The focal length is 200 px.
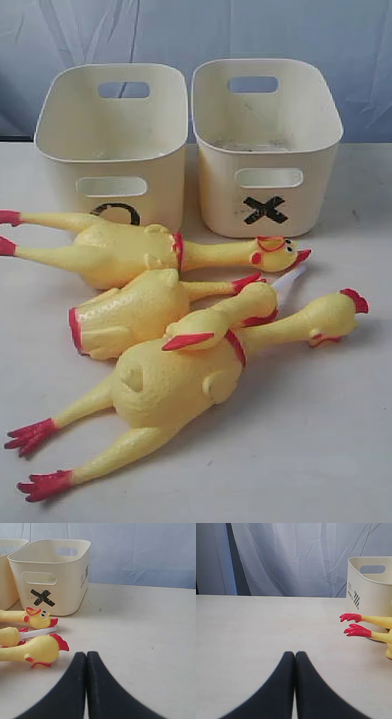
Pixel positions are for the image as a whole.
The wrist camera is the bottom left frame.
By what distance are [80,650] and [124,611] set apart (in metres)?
0.182

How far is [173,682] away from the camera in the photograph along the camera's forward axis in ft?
1.132

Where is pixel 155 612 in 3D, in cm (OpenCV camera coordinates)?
(14.8, -2.3, 53.0)

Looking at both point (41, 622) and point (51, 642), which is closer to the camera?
point (51, 642)

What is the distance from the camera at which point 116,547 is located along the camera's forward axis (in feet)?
2.429

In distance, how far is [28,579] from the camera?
466 millimetres

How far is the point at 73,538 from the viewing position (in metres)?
0.757

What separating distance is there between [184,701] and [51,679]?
210 millimetres

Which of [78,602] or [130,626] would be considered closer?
[130,626]

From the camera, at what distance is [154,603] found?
0.569 m

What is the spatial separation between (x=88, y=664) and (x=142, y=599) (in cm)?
51.3

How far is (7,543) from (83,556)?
0.328m

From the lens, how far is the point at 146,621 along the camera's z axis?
1.624ft

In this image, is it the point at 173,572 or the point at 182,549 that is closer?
the point at 182,549

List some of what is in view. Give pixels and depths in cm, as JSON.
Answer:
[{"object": "white strip", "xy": [37, 632], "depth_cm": 42.7}]

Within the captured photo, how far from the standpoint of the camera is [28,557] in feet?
1.842

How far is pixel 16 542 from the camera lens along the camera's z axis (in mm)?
634

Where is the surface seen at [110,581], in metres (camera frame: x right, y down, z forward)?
(0.049, -0.160, 0.824)
